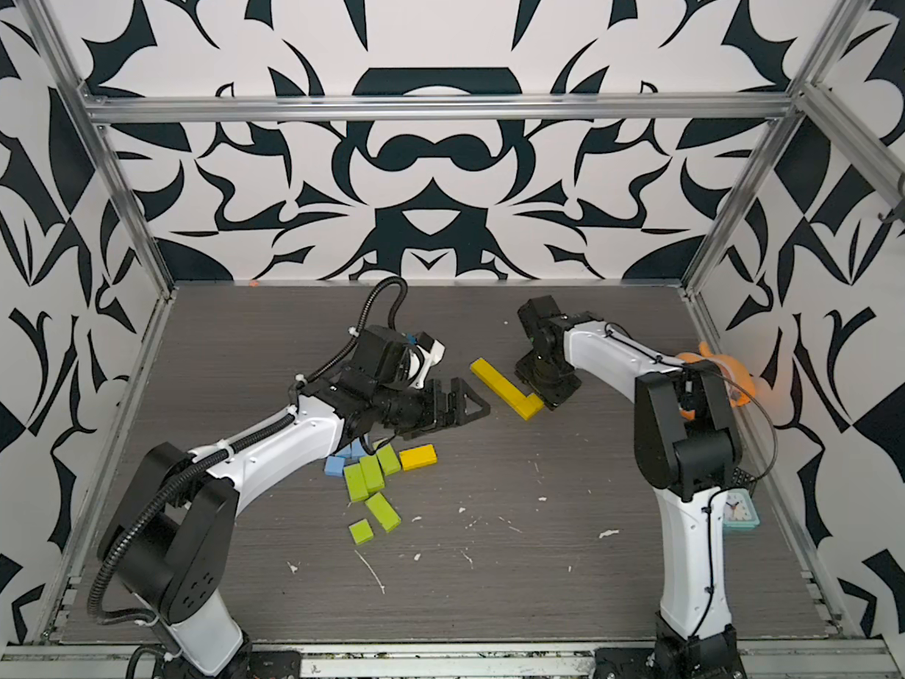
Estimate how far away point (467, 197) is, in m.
1.106
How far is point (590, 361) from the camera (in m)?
0.735
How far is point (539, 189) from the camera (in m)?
1.093
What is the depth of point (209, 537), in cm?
45.1
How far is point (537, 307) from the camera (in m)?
0.876
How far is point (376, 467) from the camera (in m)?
0.943
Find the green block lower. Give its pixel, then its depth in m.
(378, 505), 0.902 m
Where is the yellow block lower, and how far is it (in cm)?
(411, 459), 95.7 cm
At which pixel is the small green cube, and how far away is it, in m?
(360, 530), 0.880 m
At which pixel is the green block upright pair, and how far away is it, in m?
(362, 479), 0.931 m
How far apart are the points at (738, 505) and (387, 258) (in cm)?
80.1
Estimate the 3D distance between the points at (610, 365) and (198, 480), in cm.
48.9
